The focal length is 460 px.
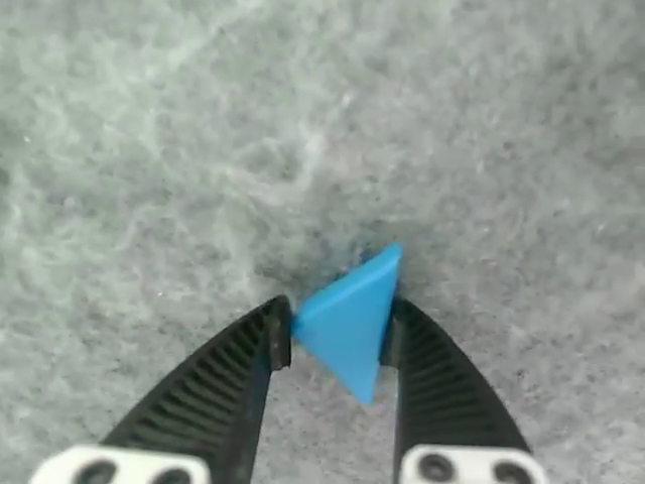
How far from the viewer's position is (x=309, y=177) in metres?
0.10

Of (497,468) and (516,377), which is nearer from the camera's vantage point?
(497,468)

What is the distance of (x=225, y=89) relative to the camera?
0.10 meters

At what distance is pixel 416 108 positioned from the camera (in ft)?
0.32

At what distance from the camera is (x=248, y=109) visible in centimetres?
9.8

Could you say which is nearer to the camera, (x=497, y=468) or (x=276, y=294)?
(x=497, y=468)

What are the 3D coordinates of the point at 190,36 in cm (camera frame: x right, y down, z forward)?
(-2.6, -4.0, 9.2)

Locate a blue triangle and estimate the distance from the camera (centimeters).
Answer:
[348, 324], 11.2 centimeters

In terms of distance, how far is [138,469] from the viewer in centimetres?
7.1

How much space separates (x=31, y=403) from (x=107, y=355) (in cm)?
3.4

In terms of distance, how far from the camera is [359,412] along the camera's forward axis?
13.7 cm

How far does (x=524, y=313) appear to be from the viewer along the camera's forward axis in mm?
120

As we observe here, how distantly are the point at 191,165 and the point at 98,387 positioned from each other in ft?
0.25

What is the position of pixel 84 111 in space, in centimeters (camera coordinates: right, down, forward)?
(-5.0, -2.7, 9.9)

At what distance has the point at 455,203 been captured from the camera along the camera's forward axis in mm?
107

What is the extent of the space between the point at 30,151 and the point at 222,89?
4.7cm
